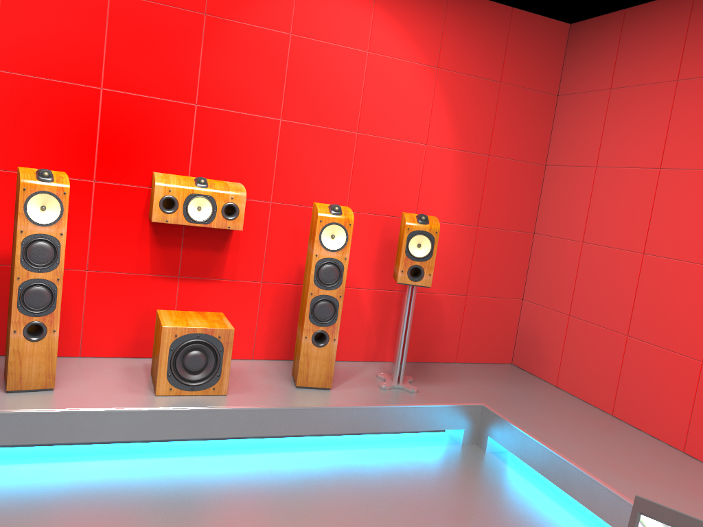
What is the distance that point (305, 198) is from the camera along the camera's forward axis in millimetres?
3798

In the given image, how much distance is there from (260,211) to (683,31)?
2.64 meters

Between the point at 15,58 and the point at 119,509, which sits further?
the point at 15,58

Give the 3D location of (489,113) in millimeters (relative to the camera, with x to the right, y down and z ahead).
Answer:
(946, -1030, 4182)

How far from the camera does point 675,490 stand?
2.76 meters

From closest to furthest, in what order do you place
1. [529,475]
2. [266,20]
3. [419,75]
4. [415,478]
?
[415,478] < [529,475] < [266,20] < [419,75]

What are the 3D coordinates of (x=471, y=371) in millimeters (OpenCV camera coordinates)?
(843, 756, 4258)

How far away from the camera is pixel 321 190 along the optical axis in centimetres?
383

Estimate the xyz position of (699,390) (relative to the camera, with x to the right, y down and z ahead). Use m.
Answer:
(1.82, 0.66, 3.19)

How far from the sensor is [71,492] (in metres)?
2.54

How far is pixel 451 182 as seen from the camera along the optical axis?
4.16 metres

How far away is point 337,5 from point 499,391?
2594 mm

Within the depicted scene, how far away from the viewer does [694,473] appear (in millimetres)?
2989

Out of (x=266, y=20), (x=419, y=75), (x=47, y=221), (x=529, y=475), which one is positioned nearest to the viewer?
(x=47, y=221)

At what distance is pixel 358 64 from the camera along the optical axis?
3.78m

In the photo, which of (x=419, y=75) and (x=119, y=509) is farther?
(x=419, y=75)

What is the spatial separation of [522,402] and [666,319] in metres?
0.95

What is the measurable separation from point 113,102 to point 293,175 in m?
1.08

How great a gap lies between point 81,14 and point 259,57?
37.7 inches

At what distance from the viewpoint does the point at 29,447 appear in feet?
9.41

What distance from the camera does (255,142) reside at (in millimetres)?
3623

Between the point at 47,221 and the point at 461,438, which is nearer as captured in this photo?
the point at 47,221

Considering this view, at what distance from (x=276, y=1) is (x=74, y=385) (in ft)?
7.83
